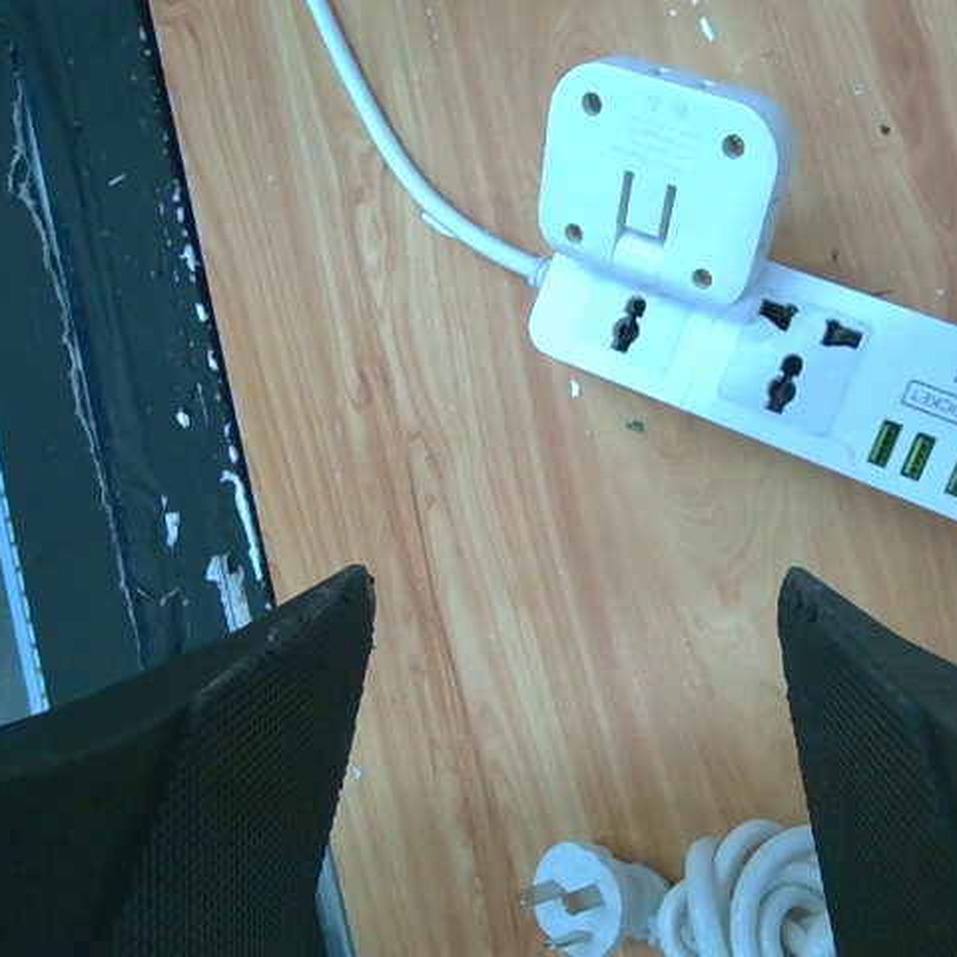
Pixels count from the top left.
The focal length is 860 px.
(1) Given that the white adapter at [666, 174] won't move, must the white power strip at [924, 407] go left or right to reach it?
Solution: left
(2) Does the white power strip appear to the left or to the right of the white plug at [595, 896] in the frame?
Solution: right
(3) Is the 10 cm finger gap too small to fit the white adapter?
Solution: no
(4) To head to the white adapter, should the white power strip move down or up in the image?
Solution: up
